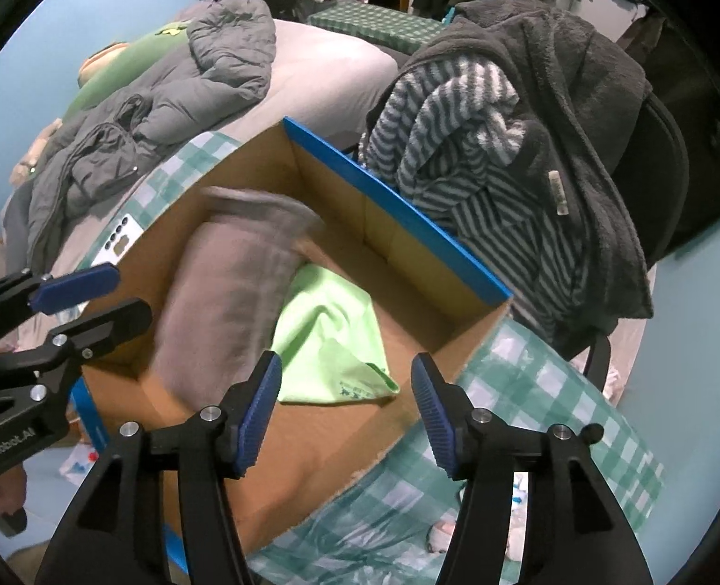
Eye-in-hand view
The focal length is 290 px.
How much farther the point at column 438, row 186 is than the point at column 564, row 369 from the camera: 157 mm.
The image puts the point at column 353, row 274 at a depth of 279 mm.
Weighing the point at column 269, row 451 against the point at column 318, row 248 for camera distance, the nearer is the point at column 269, row 451.
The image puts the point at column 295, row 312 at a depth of 249 mm.
